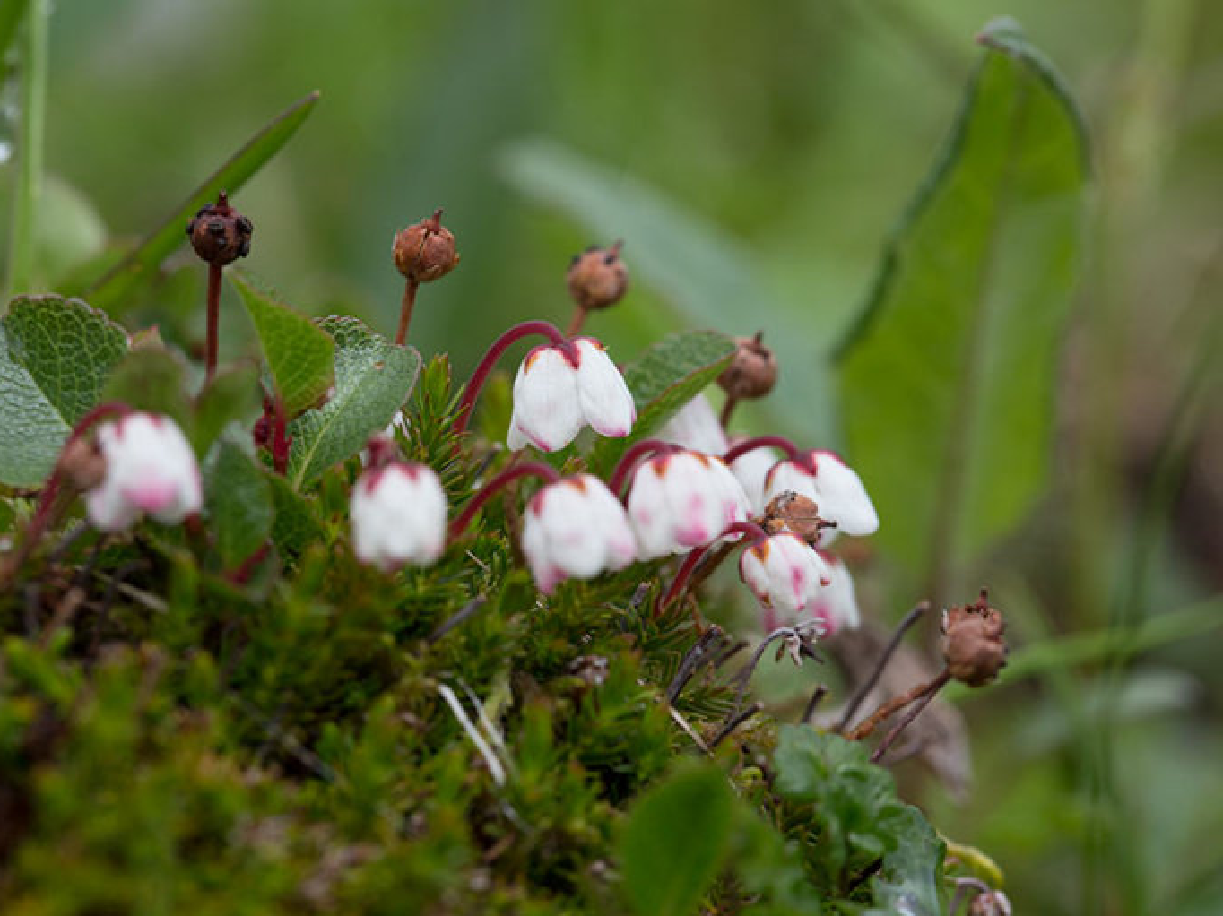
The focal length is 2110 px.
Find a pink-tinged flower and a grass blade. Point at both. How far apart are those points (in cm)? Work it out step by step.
Pink-tinged flower: pixel (682, 502), depth ≈ 9.9 cm
Grass blade: pixel (196, 199), depth ≈ 11.5 cm
Gap across the image ≈ 3.0 cm
Depth gap = 11.5 − 9.9 = 1.6 cm
Straight-line distance = √(gap across the image² + depth gap²) = √(3.0² + 1.6²) = 3.4 cm
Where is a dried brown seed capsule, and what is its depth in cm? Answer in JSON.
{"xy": [974, 642], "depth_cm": 10.2}
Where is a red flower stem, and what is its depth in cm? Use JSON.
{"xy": [56, 481], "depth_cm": 9.5}
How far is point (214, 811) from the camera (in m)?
0.085
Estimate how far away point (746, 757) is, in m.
0.103
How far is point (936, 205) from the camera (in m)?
0.144
